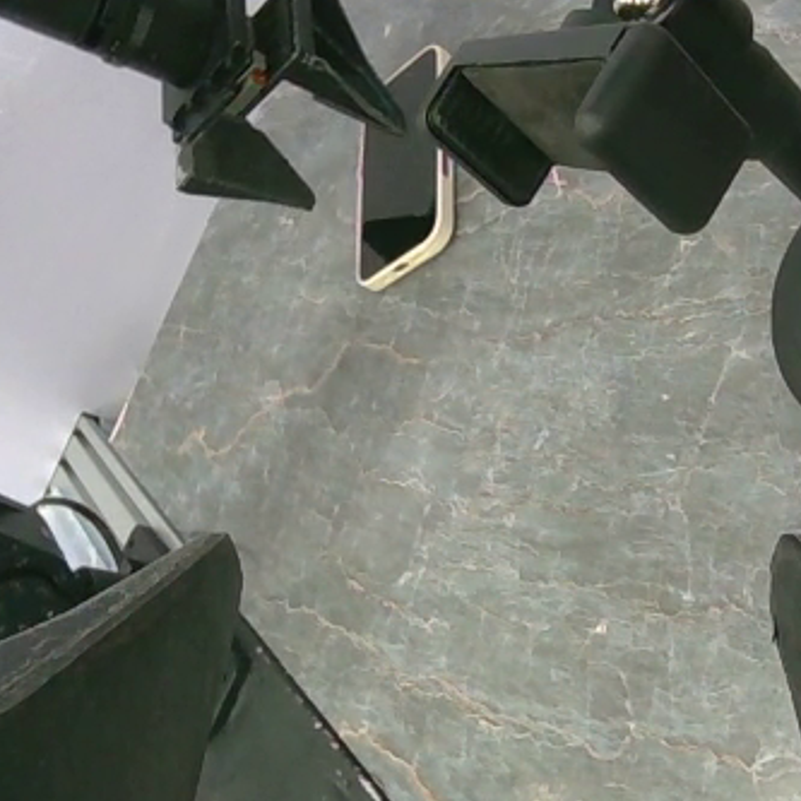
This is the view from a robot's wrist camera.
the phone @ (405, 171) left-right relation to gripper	Left
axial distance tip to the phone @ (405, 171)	15.6 inches
